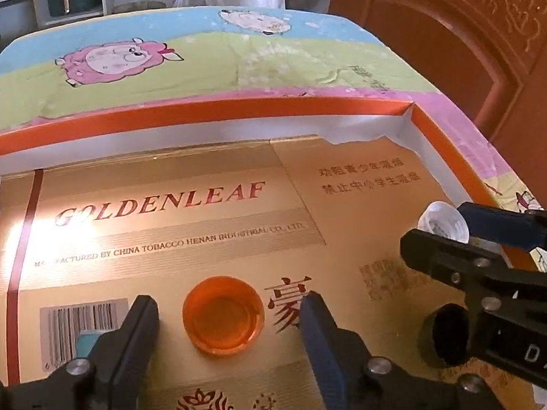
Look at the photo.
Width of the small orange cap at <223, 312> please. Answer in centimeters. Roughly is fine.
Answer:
3 cm.
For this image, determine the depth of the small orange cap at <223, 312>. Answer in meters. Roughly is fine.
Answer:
0.12 m.
